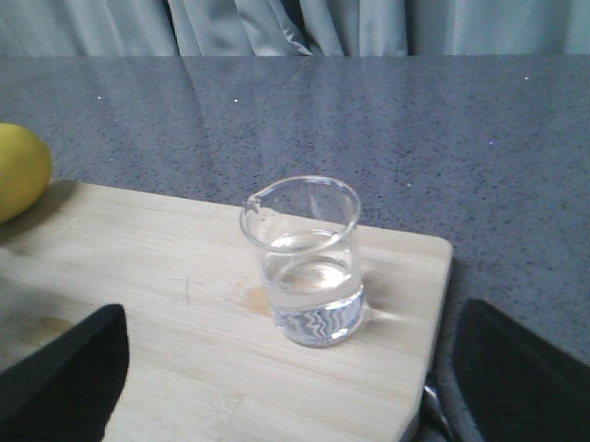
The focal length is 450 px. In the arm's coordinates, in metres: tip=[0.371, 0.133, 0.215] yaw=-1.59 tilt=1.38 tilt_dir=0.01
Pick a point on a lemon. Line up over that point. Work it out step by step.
Lemon: pixel (25, 157)
Where the gripper would land: below the picture
Error right in the picture ~ -0.181 m
Error up in the picture ~ 0.193 m
Picture right, in the arm's axes = (cos(yaw), sin(yaw)) = (cos(-1.59), sin(-1.59)) = (-0.019, -1.000)
Picture up, in the arm's axes = (-sin(yaw), cos(yaw)) = (1.000, -0.019)
Move = error right * picture right + error up * picture up = -0.181 * (-0.019, -1.000) + 0.193 * (1.000, -0.019) = (0.196, 0.177) m
New position = tip + move = (0.371, 0.133) + (0.196, 0.177) = (0.567, 0.310) m
Distance to move = sqrt(0.196**2 + 0.177**2) = 0.264 m
Lined up before moving (within 0.02 m)? 0.264 >= 0.02, so no
